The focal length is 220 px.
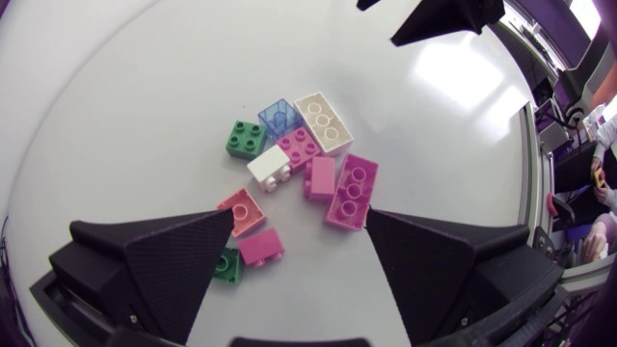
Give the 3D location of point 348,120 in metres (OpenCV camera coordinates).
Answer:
(0.055, -0.040, 0.235)

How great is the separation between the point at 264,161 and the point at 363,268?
5.14 inches

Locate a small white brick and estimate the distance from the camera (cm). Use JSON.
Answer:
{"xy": [268, 167], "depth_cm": 17.8}

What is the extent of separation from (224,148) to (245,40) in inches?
7.13

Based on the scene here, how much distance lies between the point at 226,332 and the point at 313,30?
400mm

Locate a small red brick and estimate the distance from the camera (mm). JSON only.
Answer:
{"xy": [261, 247], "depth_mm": 152}

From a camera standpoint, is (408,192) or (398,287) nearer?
(398,287)

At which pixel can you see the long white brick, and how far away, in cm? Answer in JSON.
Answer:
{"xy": [325, 122], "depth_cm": 20.9}

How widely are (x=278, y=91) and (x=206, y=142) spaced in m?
0.100

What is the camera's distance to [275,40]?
0.944 ft

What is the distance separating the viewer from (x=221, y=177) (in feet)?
0.670

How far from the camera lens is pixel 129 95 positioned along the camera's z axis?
246 mm

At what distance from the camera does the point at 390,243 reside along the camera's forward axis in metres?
0.080

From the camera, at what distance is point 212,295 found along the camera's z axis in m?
0.159

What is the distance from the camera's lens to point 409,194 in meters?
0.203

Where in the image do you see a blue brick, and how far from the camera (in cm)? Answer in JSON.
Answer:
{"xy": [281, 115], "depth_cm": 21.0}

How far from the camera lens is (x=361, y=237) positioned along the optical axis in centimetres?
18.5

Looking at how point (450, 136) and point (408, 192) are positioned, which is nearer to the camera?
point (408, 192)

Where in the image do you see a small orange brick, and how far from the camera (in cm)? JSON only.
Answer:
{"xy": [242, 211], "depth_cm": 17.6}

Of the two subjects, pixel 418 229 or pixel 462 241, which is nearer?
pixel 462 241

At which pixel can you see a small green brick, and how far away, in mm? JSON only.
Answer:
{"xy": [228, 265], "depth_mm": 154}

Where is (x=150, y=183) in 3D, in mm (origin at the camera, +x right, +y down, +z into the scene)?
(-159, 29, 198)

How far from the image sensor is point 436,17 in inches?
4.45
